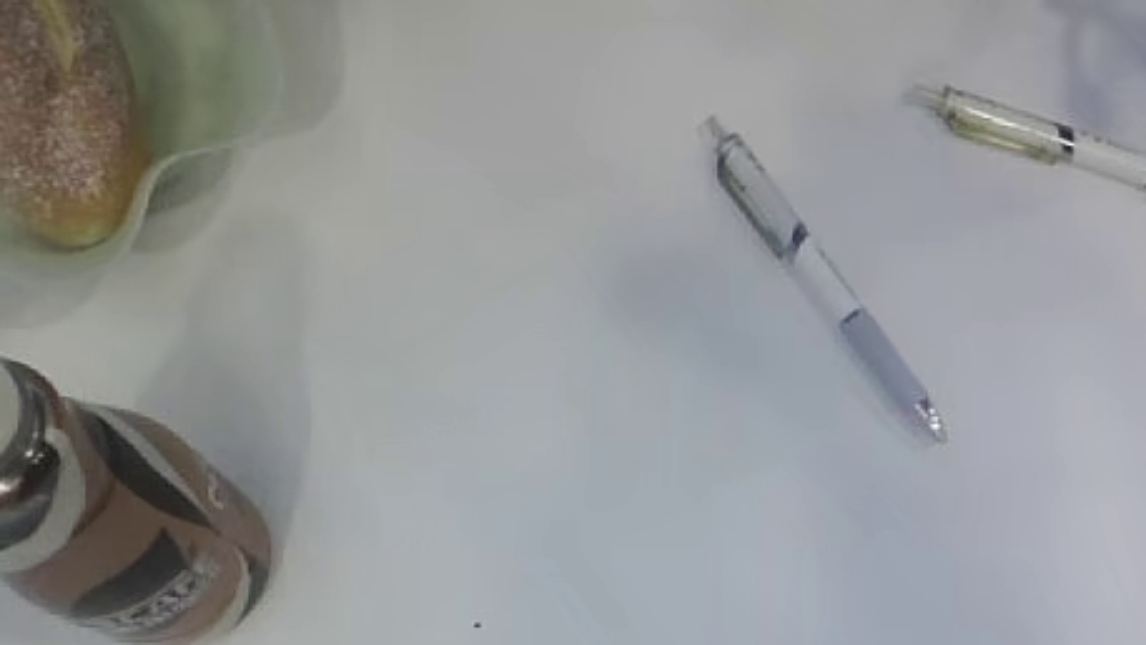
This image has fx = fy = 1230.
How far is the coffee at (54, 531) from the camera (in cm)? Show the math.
Actual size ≈ 5.4 cm
Edge pixels: (25, 599), (110, 406)
Size in the image = √((110 − 25)² + (599 − 406)²) = 211 px
Distance = focal length × actual size / size in the image = 1230 × 5.4 / 211 = 31.5 cm
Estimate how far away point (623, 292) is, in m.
0.445
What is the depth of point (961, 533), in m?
0.426
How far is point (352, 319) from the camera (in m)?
0.435
